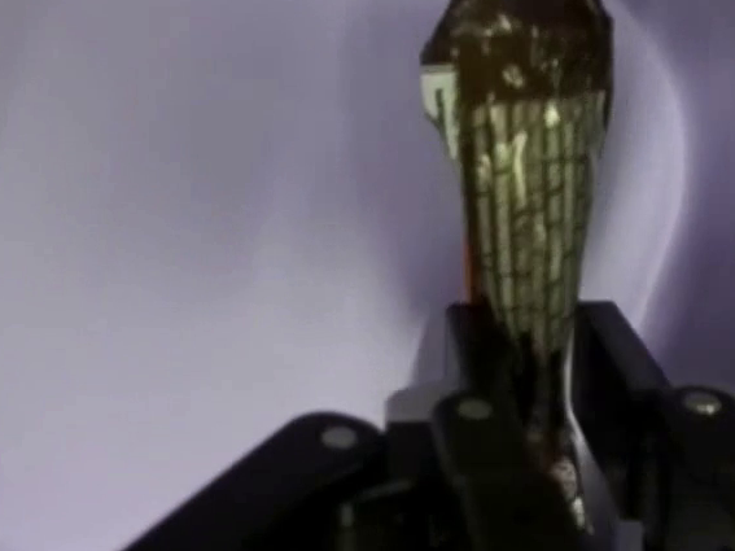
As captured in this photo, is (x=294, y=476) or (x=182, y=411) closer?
(x=294, y=476)

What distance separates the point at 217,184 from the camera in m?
0.176

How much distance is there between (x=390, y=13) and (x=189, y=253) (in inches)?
2.29

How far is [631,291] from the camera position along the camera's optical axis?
7.67 inches

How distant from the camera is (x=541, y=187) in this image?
143 mm

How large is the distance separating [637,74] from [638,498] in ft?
0.272

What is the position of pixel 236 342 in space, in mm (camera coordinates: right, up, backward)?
(-26, -13, -188)

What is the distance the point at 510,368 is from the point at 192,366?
2.81 inches

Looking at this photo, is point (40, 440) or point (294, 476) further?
point (40, 440)

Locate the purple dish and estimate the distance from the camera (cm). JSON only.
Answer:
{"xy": [84, 197], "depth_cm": 17.3}

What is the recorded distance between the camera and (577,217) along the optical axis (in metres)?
0.146

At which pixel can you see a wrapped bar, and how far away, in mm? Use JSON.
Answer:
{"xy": [526, 145], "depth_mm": 141}

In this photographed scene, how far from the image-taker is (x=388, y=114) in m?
0.174

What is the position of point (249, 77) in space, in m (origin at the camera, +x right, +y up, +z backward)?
(-0.021, 0.035, -0.169)

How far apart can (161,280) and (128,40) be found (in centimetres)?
4.5

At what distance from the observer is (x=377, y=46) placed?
0.555 ft

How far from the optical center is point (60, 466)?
194 millimetres

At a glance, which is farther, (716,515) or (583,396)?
(583,396)

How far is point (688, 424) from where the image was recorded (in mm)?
121
